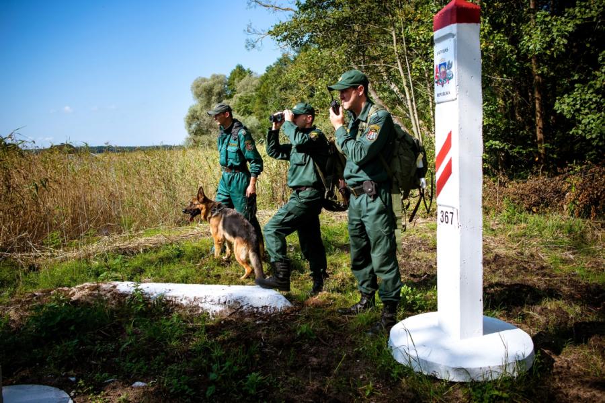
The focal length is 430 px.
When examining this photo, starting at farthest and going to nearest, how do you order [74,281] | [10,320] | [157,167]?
1. [157,167]
2. [74,281]
3. [10,320]

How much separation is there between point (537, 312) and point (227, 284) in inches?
141

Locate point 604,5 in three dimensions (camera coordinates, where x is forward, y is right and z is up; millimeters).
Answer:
(8109, 5662, 3665)

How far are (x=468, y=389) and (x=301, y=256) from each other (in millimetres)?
3822

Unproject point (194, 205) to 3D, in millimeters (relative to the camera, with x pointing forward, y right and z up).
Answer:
(6543, -1631, -61)

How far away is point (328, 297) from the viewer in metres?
4.79

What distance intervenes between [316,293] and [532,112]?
8.94 meters

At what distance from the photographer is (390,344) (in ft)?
10.9

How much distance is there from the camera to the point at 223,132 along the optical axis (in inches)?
251

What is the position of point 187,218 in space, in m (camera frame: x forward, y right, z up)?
(9.48, -2.52, -0.38)

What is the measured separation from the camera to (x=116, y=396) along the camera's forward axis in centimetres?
308

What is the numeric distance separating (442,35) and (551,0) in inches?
350

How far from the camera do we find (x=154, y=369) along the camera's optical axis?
341 centimetres

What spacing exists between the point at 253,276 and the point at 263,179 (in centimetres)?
555

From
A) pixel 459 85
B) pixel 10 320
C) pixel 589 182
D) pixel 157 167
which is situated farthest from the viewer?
pixel 157 167

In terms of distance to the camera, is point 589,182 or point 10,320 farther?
point 589,182

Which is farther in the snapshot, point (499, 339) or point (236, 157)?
point (236, 157)

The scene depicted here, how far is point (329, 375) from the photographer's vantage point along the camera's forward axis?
128 inches

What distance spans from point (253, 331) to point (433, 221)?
18.9 ft

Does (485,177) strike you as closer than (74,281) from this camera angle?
No

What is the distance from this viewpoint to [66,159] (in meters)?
8.45

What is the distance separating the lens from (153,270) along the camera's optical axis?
20.1 feet

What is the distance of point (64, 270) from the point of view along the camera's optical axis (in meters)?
6.15
